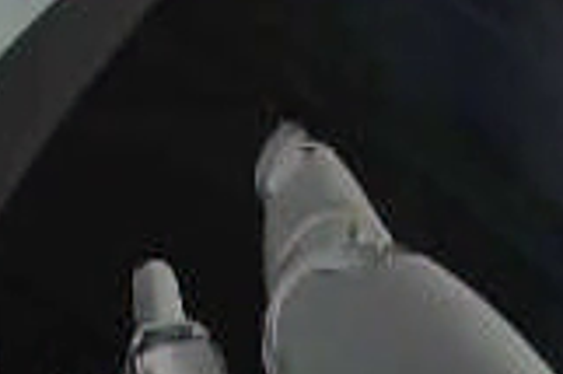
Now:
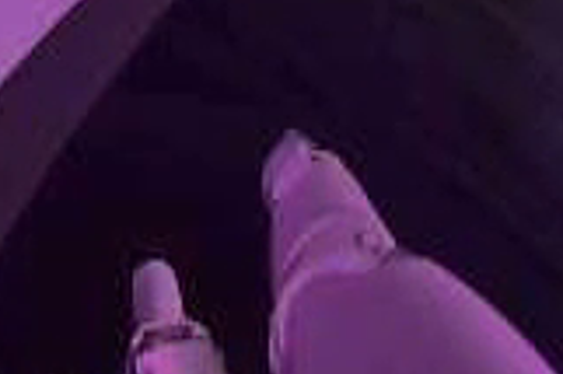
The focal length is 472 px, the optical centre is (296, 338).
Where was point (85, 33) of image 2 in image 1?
[52, 46]
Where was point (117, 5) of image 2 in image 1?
[85, 17]
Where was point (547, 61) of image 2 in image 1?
[531, 66]
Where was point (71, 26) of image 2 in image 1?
[36, 39]
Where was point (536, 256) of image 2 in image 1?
[522, 262]
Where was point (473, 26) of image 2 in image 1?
[457, 32]
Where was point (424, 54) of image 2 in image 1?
[407, 61]
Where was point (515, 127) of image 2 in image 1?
[499, 133]
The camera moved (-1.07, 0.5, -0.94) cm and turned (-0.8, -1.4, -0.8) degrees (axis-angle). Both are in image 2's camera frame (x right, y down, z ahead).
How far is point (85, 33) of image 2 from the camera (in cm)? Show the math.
Same point in image 1: (52, 46)
Lens distortion: too large to triangulate
Depth by eye ≈ 29.3 cm
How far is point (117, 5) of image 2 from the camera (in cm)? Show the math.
Same point in image 1: (85, 17)
Lens distortion: too large to triangulate
Depth by eye ≈ 32.1 cm
